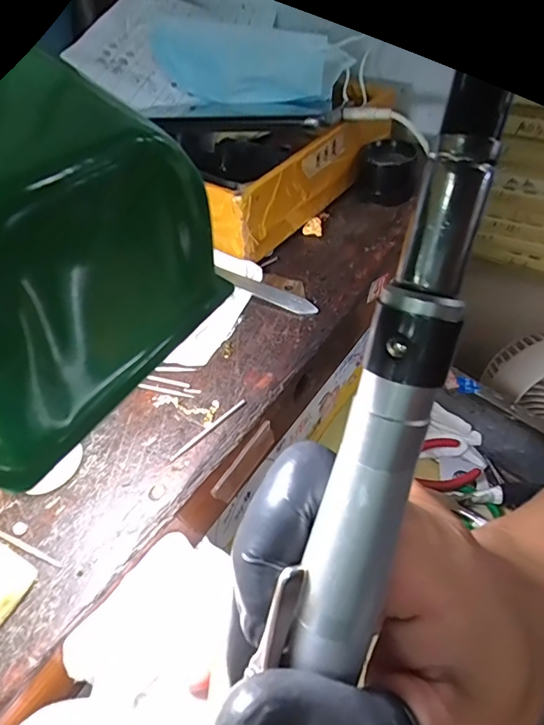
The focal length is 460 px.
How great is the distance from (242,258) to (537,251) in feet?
1.513

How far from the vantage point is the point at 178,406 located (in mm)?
229

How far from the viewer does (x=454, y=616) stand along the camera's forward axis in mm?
114

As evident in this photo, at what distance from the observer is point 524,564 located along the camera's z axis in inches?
7.13

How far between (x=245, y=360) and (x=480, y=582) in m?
0.154

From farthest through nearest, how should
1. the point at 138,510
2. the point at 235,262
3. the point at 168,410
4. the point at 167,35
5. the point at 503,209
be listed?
the point at 503,209 → the point at 167,35 → the point at 235,262 → the point at 168,410 → the point at 138,510

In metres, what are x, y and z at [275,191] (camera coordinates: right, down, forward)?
(0.002, -0.100, 0.270)

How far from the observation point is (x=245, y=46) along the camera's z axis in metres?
0.313

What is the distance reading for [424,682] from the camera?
4.72 inches

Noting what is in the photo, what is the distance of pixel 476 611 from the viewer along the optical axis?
116mm

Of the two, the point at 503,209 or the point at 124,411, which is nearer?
the point at 124,411

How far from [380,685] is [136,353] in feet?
0.342

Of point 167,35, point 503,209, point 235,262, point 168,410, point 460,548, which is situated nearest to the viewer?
point 460,548

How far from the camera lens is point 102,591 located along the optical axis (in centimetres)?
17.6

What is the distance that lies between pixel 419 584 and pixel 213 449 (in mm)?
117

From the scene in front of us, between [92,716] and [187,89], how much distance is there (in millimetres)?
410

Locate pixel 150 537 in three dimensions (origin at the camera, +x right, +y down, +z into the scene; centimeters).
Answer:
(-5.0, 7.2, 19.0)

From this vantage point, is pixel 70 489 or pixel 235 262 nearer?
pixel 70 489

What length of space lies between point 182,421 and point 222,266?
107 mm

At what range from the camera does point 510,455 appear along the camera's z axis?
0.452m

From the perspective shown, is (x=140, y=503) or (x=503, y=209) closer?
(x=140, y=503)

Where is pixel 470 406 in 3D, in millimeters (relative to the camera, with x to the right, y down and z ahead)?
(189, 42, 441)

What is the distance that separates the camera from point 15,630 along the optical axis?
16.9 cm
